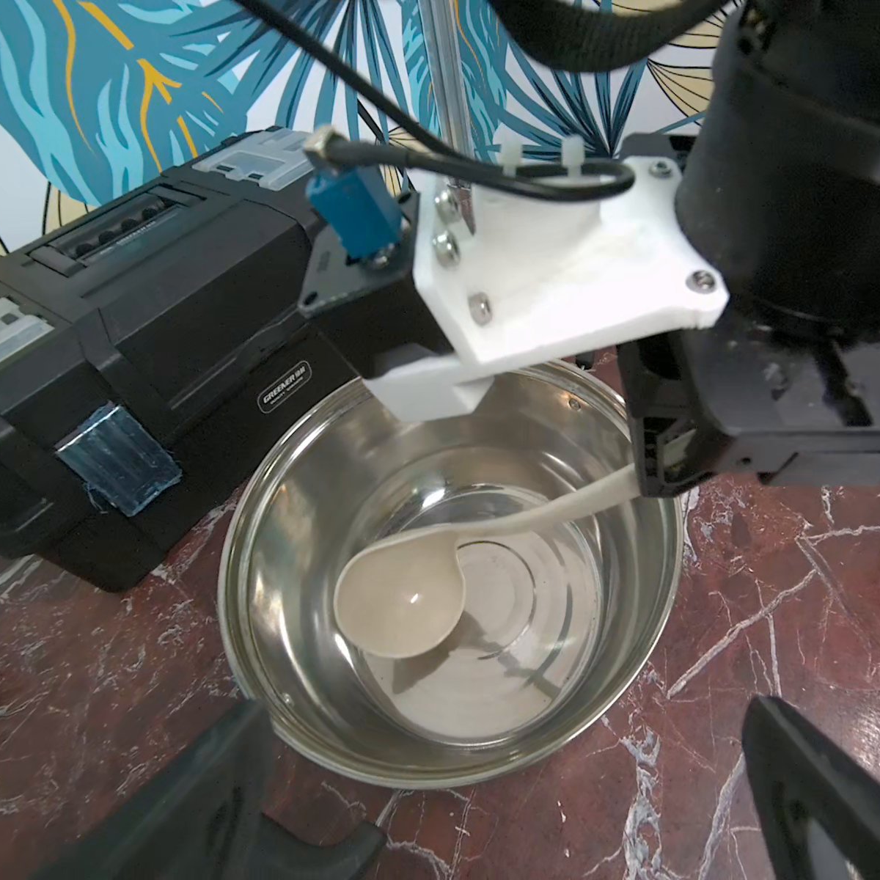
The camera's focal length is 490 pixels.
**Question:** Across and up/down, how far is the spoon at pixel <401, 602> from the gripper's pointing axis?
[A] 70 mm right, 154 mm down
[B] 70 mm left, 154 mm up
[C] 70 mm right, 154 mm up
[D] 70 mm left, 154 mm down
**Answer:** D

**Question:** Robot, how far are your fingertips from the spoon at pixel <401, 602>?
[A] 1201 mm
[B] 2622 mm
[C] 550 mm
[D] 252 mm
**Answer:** D

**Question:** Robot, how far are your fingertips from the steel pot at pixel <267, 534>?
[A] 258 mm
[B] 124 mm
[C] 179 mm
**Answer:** A

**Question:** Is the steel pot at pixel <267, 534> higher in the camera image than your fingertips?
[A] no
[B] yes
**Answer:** B

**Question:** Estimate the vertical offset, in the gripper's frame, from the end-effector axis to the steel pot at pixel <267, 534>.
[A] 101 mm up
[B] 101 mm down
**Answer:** B

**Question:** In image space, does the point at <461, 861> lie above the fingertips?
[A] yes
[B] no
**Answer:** B

